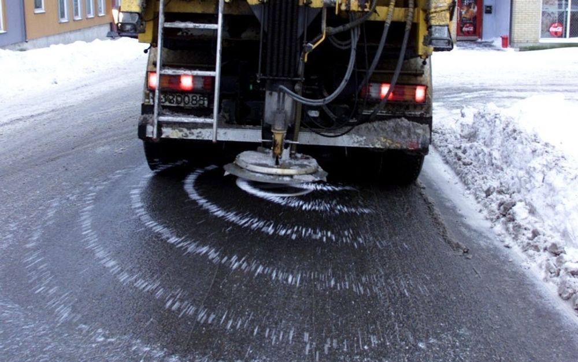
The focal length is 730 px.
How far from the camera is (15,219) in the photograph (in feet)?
19.1

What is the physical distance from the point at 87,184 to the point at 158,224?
4.90ft

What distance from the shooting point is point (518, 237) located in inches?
219

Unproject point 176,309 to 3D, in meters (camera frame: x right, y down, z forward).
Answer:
(-0.65, 0.74, 4.22)

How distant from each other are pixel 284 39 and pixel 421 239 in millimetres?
1921

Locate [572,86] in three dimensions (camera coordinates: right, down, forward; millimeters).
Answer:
(5741, -1914, 14805)

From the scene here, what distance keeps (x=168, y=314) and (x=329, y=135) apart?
276cm

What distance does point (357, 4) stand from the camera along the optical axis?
5.84 m

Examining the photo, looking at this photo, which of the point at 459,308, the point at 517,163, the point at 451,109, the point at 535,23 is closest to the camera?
the point at 459,308

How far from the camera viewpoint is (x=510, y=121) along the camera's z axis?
26.8ft

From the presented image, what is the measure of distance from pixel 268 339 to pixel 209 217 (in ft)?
7.05

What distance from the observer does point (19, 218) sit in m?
5.84

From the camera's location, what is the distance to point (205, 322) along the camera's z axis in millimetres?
4062

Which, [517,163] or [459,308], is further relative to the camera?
[517,163]

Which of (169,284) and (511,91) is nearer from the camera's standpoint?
(169,284)

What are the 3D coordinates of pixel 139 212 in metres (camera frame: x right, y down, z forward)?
(-1.23, 0.26, 6.02)

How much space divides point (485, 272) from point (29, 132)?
21.9ft

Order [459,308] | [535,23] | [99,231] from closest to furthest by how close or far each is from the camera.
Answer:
[459,308], [99,231], [535,23]

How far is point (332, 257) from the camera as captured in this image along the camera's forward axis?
5.15 meters

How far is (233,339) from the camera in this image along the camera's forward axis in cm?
388

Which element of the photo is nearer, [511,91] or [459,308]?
[459,308]

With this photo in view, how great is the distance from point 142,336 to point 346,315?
1.16 m

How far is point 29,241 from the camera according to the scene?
5.30 metres
